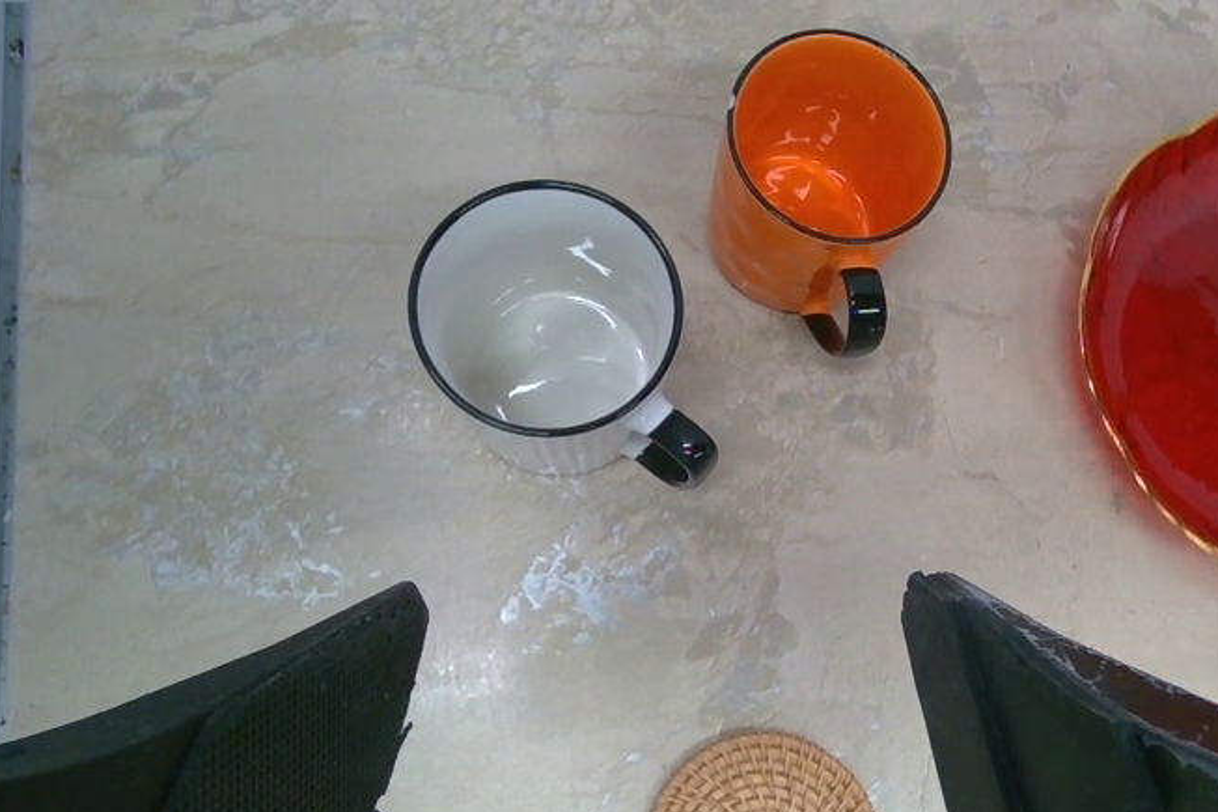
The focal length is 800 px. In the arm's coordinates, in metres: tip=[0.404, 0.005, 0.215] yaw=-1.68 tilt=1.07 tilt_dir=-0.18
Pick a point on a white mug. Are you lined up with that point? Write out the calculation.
White mug: pixel (545, 279)
Spot straight below the gripper: (637, 620)
Error right in the image ≈ -0.042 m
Error up in the image ≈ 0.137 m
Image right, in the arm's axes = (cos(yaw), sin(yaw)) = (cos(-1.68), sin(-1.68)) = (-0.109, -0.994)
Image up, in the arm's axes = (-sin(yaw), cos(yaw)) = (0.994, -0.109)
Move = error right × image right + error up × image up = -0.042 × (-0.109, -0.994) + 0.137 × (0.994, -0.109) = (0.141, 0.027) m
Target = tip + move = (0.404, 0.005) + (0.141, 0.027) = (0.545, 0.032) m
Distance to move = √(0.141² + 0.027²) = 0.144 m
Lined up (within 0.02 m)? 0.144 ≥ 0.02, so no
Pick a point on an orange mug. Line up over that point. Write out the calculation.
Orange mug: pixel (830, 178)
Spot straight below the gripper: (637, 620)
Error right in the image ≈ 0.086 m
Error up in the image ≈ 0.206 m
Image right, in the arm's axes = (cos(yaw), sin(yaw)) = (cos(-1.68), sin(-1.68)) = (-0.109, -0.994)
Image up, in the arm's axes = (-sin(yaw), cos(yaw)) = (0.994, -0.109)
Move = error right × image right + error up × image up = 0.086 × (-0.109, -0.994) + 0.206 × (0.994, -0.109) = (0.195, -0.108) m
Target = tip + move = (0.404, 0.005) + (0.195, -0.108) = (0.599, -0.103) m
Distance to move = √(0.195² + (-0.108)²) = 0.223 m
Lined up before moving (within 0.02 m)? 0.223 ≥ 0.02, so no
